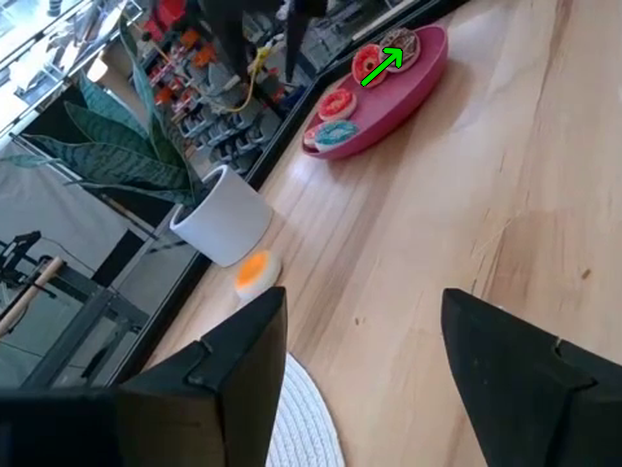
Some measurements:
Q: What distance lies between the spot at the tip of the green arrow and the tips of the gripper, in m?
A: 0.443
